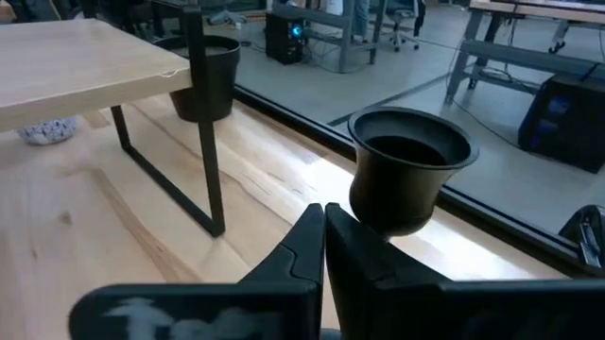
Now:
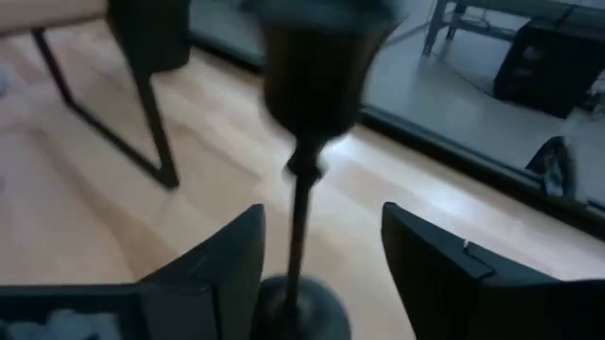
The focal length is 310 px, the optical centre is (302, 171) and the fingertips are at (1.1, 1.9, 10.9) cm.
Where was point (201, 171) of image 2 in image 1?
[243, 218]
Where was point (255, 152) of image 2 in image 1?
[291, 203]
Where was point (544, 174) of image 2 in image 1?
[580, 242]
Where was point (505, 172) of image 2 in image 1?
[539, 238]
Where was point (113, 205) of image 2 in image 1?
[164, 248]
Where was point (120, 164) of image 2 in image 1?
[170, 209]
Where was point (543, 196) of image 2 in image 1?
[581, 265]
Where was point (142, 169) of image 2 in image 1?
[189, 214]
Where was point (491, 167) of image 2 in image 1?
[524, 232]
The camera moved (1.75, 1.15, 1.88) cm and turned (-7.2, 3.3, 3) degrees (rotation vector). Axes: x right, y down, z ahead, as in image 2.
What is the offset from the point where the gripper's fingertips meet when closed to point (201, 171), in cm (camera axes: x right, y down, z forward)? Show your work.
Same point in image 1: (243, 218)
Lens distortion: small
Corrected for the turn = (243, 218) rotated by (7.2, -3.3, -3) degrees = (227, 183)
Parallax in x = 227 - 201 = 26 px
Pixels from centre = 227 - 302 = -75 px
Depth = (focal length · move right - pixels from centre · move ahead) / parallax = (310 · 1.75 - (-75) · 1.88) / 26 = (542.5 - (-141)) / 26 = 683.5 / 26 = 26.3 cm
Right of the camera = (x - centre x) · depth / focal length = (201 - 302) · 26.3 / 310 = -8.6 cm
Down from the camera = (y - centre y) · depth / focal length = (171 - 171) · 26.3 / 310 = 0.0 cm
Offset = (right, down, depth) - fingertips = (-8.6, 0.0, 26.3) - (1.1, 1.9, 10.9) = (-9.7, -1.9, 15.4) cm
Is that point where the fingertips would close? no
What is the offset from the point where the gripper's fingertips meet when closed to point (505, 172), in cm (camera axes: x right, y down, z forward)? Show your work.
Same point in image 1: (539, 238)
Lens distortion: small
Corrected for the turn = (539, 238) rotated by (7.2, -3.3, -3) degrees = (510, 185)
Parallax in y = 185 - 172 = 13 px
Pixels from centre = 185 - 171 = 14 px
Depth = (focal length · move down - pixels from centre · move ahead) / parallax = (310 · 1.15 - 14 · 1.88) / 13 = (356.5 - 26.32) / 13 = 330.18 / 13 = 25.4 cm
Right of the camera ≈ 16.9 cm
Down from the camera ≈ 0.1 cm
Offset = (right, down, depth) - fingertips = (16.9, 0.1, 25.4) - (1.1, 1.9, 10.9) = (15.8, -1.8, 14.5) cm
Is that point where the fingertips would close? no
